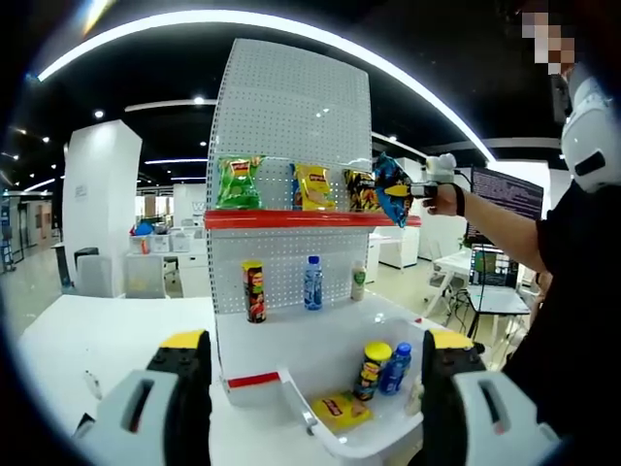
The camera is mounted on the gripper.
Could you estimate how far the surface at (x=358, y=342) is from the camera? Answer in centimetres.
About 50.4 centimetres.
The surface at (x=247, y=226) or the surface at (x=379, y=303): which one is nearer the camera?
The surface at (x=247, y=226).
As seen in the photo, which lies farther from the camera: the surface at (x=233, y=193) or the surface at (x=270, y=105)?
The surface at (x=270, y=105).
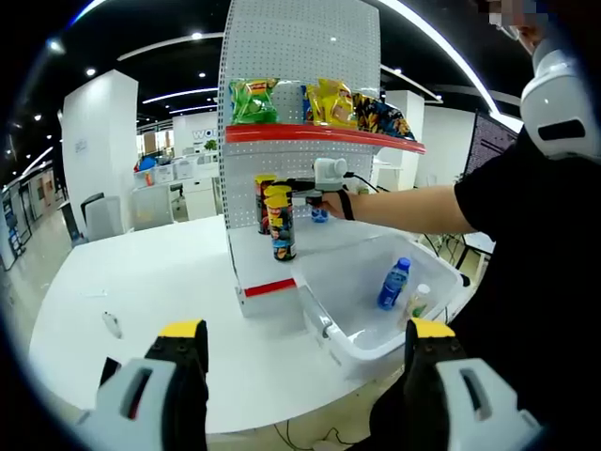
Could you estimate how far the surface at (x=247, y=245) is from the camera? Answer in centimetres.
About 64.4 centimetres.
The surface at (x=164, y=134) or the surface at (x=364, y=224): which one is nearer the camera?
The surface at (x=364, y=224).
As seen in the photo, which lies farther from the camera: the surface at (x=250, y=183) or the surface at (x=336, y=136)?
The surface at (x=250, y=183).
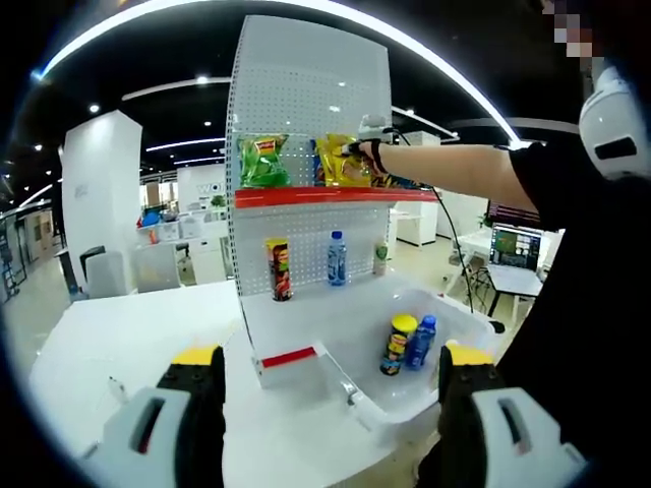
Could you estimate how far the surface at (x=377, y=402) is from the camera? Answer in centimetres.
About 47.7 centimetres.
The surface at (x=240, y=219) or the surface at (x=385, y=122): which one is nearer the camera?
The surface at (x=385, y=122).
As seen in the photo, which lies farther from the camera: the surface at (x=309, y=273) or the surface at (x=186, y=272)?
The surface at (x=186, y=272).
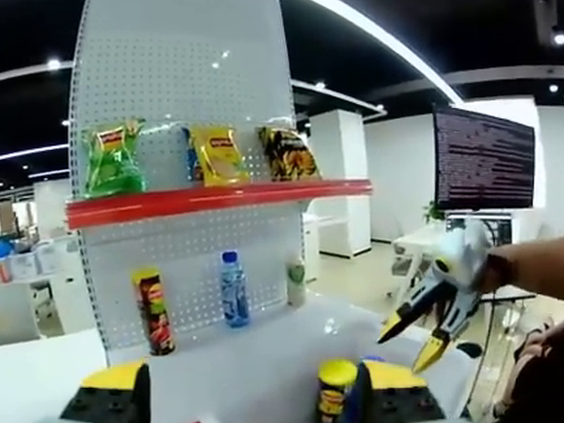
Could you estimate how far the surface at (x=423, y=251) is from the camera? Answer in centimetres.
About 217.0 centimetres.
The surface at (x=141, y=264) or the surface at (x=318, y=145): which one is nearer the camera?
The surface at (x=141, y=264).
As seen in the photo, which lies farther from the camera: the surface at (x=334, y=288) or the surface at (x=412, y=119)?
The surface at (x=412, y=119).
